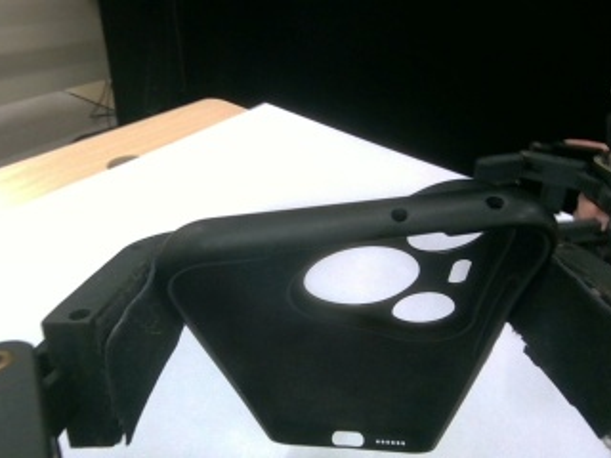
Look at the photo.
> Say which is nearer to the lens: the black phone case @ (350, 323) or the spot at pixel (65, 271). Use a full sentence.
When the black phone case @ (350, 323) and the spot at pixel (65, 271) are compared by distance to the camera, the closer is the black phone case @ (350, 323).
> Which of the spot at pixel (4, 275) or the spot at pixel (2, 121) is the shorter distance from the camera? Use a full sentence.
Measured from the camera, the closer of the spot at pixel (4, 275) and the spot at pixel (2, 121) is the spot at pixel (4, 275).
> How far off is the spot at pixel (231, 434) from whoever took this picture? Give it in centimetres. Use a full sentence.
The distance from the camera to the spot at pixel (231, 434) is 23.4 cm.
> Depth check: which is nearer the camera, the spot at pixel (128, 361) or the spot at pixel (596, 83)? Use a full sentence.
Of the spot at pixel (128, 361) and the spot at pixel (596, 83), nearest the camera position is the spot at pixel (128, 361).
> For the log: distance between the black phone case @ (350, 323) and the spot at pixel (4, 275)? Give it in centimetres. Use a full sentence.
The real-world distance between the black phone case @ (350, 323) and the spot at pixel (4, 275) is approximately 30.1 cm.
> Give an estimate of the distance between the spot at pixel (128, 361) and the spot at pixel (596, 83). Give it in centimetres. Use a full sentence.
distance from the spot at pixel (128, 361) to the spot at pixel (596, 83) is roughly 100.2 cm
